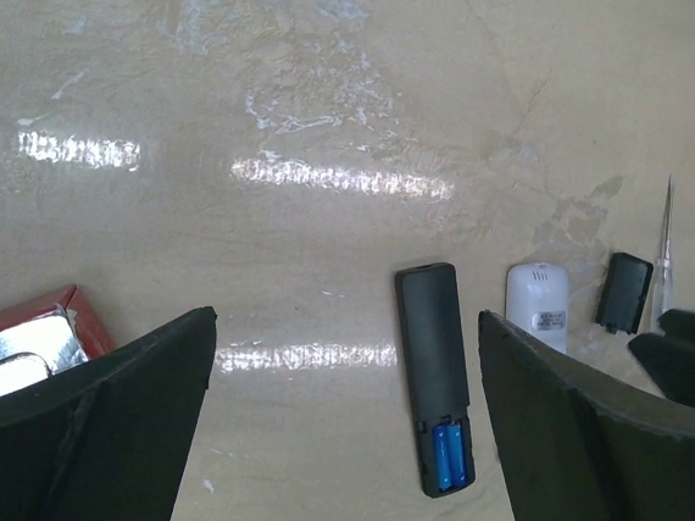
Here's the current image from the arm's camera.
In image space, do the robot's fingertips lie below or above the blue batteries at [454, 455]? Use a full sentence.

The robot's fingertips appear above the blue batteries at [454, 455] in the picture.

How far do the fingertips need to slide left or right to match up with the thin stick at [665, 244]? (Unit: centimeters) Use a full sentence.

Measured left/right from the fingertips, the thin stick at [665, 244] sits 24 cm to the right.

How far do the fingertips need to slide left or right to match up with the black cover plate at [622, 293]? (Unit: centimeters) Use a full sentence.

Measured left/right from the fingertips, the black cover plate at [622, 293] sits 20 cm to the right.

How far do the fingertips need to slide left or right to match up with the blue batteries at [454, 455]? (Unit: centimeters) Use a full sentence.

Measured left/right from the fingertips, the blue batteries at [454, 455] sits 6 cm to the right.

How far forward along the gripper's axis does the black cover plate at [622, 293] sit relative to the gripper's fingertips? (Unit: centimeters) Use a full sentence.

The black cover plate at [622, 293] lies ahead of the gripper tips, along the gripper axis, by 12 cm.

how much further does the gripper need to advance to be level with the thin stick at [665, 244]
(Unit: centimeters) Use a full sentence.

Only counting the approach direction, the thin stick at [665, 244] is forward of the fingertip plane by 17 cm.

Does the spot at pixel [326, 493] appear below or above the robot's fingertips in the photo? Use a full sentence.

The spot at pixel [326, 493] appears below the robot's fingertips in the photo.

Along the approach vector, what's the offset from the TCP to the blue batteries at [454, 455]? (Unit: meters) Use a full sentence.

Depth-wise, along the approach, the blue batteries at [454, 455] lies in front of the fingers by 0.02 m.

